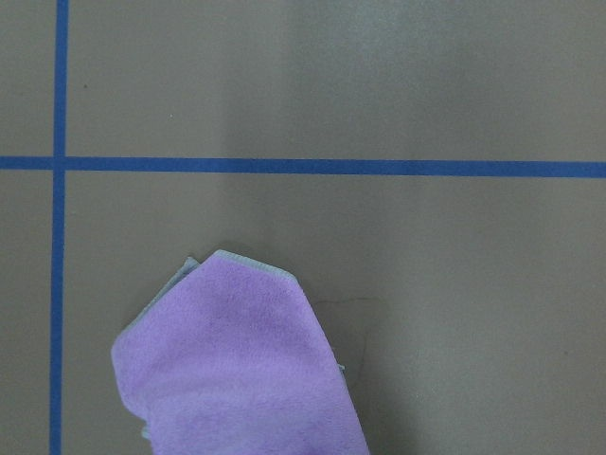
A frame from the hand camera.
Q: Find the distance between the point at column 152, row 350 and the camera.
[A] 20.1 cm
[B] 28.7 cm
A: B
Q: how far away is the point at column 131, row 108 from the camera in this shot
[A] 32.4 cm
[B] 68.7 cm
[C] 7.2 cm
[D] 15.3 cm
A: A
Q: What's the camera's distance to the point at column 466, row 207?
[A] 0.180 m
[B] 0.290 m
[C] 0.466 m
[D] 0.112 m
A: B
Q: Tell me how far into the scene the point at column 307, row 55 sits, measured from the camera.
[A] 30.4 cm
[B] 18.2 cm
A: A
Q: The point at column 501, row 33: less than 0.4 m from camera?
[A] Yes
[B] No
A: A
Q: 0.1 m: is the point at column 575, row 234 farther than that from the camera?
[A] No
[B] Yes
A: B
